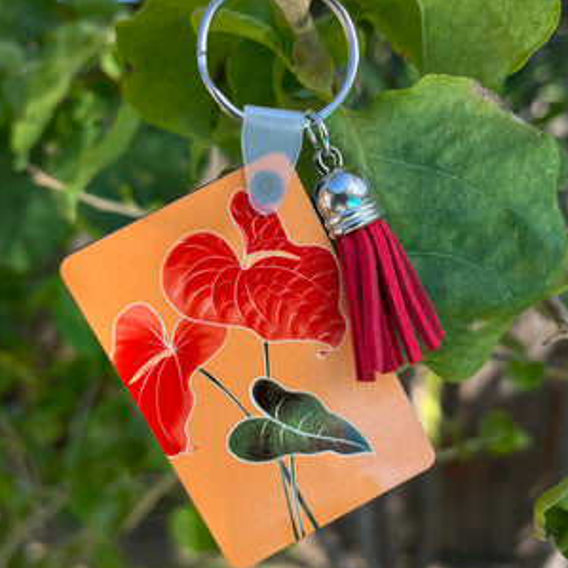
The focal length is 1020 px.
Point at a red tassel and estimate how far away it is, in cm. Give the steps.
Location: (377, 280)
Edge pixels: (337, 170), (405, 363)
Apparent size = √((405 − 337)² + (363 − 170)²) = 205 px
Physical size ≈ 3.8 cm
Depth = focal length × physical size / apparent size = 1020 × 3.8 / 205 = 18.9 cm
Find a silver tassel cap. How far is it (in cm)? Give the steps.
Location: (344, 202)
Edge pixels: (323, 175), (363, 225)
Apparent size = √((363 − 323)² + (225 − 175)²) = 64 px
Physical size ≈ 1.2 cm
Depth = focal length × physical size / apparent size = 1020 × 1.2 / 64 = 19.1 cm
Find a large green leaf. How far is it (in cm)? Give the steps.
Location: (464, 206)
Edge pixels: (418, 84), (510, 323)
Apparent size = √((510 − 418)² + (323 − 84)²) = 256 px
Physical size ≈ 4.7 cm
Depth = focal length × physical size / apparent size = 1020 × 4.7 / 256 = 18.7 cm
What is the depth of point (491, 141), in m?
0.185
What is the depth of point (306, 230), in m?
0.205
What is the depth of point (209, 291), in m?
0.208
